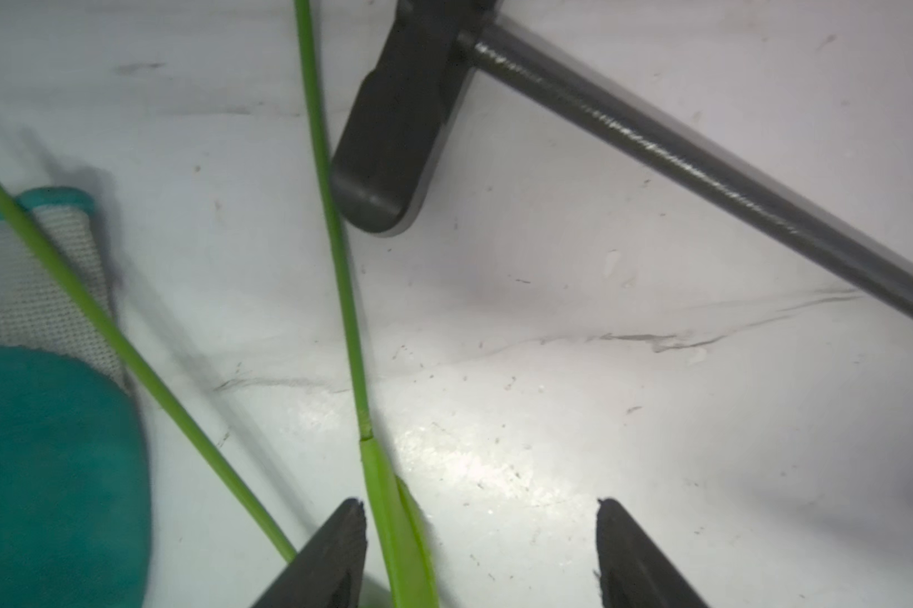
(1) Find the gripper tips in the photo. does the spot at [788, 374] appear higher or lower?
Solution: Higher.
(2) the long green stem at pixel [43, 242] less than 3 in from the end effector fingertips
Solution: No.
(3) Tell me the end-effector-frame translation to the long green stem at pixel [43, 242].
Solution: 5.5 in left, then 2.0 in up, then 2.1 in forward.
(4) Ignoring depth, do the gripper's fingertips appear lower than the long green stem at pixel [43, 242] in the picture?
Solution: Yes.
